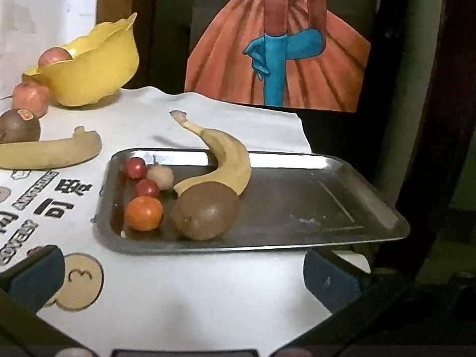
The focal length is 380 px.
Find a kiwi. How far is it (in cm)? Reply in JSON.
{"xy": [207, 210], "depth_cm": 29.3}
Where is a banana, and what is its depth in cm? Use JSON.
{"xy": [39, 155], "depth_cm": 40.1}
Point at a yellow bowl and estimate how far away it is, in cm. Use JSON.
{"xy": [103, 63], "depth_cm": 57.1}
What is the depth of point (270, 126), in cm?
64.9
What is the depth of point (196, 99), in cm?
74.4
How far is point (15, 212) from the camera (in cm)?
32.7
